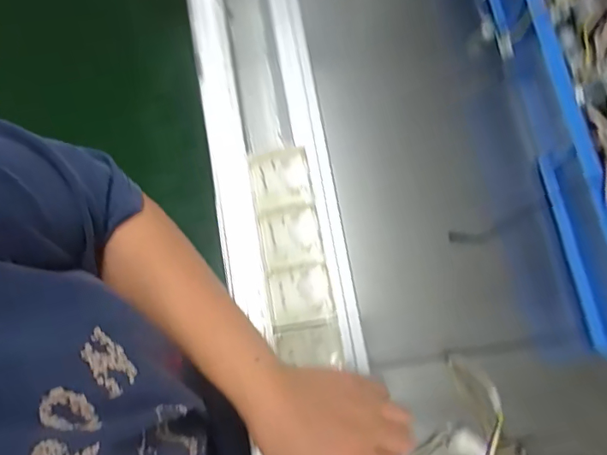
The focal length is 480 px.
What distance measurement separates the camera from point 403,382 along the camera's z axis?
0.519 metres

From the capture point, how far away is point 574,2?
1.694 feet

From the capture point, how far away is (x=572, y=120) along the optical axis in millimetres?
522

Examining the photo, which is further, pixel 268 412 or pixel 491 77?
pixel 491 77

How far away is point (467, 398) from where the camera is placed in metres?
0.500

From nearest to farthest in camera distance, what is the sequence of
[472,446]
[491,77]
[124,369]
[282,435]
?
[124,369]
[282,435]
[472,446]
[491,77]

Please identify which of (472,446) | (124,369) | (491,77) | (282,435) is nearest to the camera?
(124,369)

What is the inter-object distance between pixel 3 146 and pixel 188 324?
158 mm

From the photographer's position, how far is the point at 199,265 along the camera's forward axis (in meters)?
0.341

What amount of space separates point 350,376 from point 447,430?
7.63 inches

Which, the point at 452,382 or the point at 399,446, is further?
the point at 452,382

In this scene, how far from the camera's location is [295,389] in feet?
1.092

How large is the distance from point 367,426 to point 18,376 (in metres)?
0.225

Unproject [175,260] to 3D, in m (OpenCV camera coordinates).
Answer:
(-0.090, 0.023, 0.332)

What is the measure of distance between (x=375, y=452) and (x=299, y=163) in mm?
236

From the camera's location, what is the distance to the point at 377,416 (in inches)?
13.41

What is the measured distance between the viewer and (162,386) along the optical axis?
0.897ft

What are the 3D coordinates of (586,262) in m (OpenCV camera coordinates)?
(0.312, 0.040, 0.565)

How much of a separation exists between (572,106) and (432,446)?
37.4cm

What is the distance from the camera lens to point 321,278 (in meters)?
0.413

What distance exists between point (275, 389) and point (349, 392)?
0.056m

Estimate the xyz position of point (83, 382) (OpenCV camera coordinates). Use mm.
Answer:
(-105, 74, 222)

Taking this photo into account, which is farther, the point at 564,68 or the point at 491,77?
the point at 491,77
